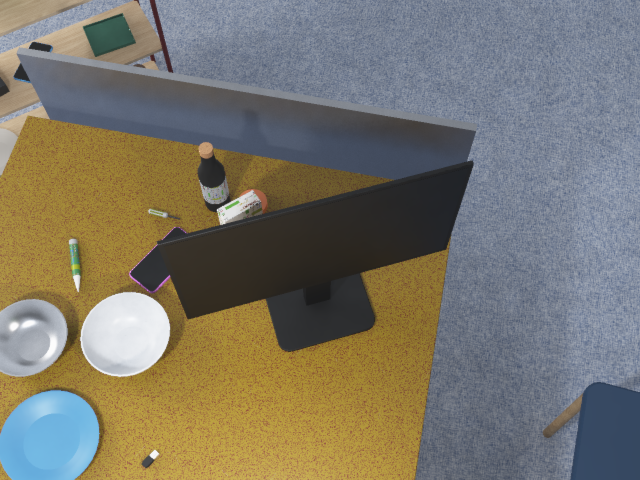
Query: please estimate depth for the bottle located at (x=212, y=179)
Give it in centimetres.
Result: 178
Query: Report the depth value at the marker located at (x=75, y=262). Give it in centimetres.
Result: 183
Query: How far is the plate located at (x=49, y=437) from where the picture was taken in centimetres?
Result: 167
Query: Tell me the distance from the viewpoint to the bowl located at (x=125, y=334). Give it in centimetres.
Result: 177
